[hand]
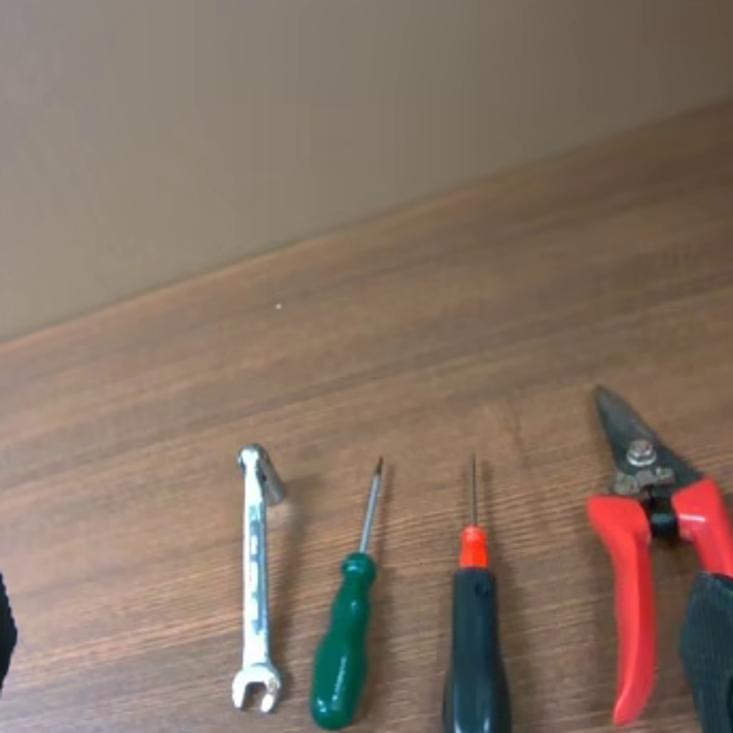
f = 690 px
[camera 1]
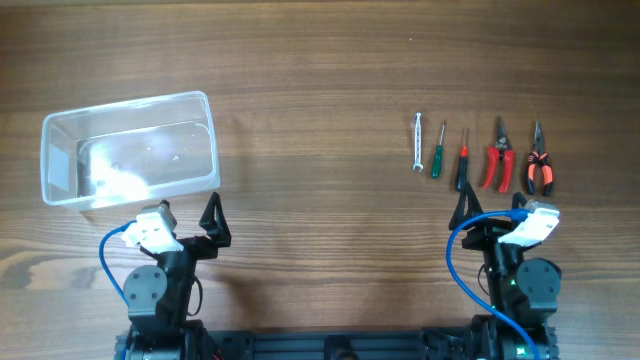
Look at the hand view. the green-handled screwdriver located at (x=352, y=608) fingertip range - 198 mm
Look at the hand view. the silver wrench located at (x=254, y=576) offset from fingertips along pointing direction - 169 mm
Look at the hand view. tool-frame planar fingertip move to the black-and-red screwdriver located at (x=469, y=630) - Right by 45 mm / down by 128 mm
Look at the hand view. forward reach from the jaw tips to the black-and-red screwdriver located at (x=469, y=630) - 117 mm
